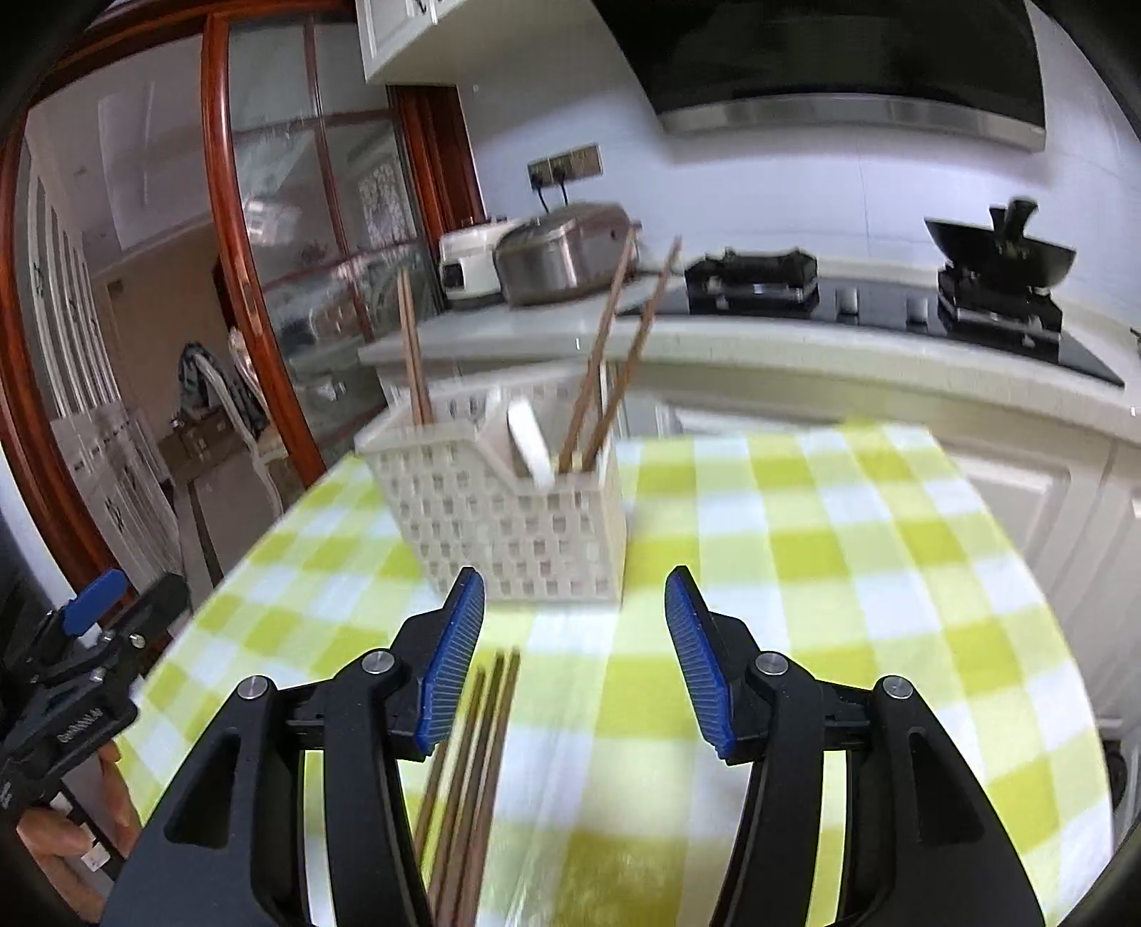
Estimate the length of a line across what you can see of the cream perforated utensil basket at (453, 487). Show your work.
Actual size: about 15.9 cm
Opposite edges: (474, 376), (508, 599)
Apparent size = sqrt((508 - 474)^2 + (599 - 376)^2) = 226 px
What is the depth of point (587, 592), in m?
0.285
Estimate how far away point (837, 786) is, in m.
0.147
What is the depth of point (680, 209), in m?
0.946
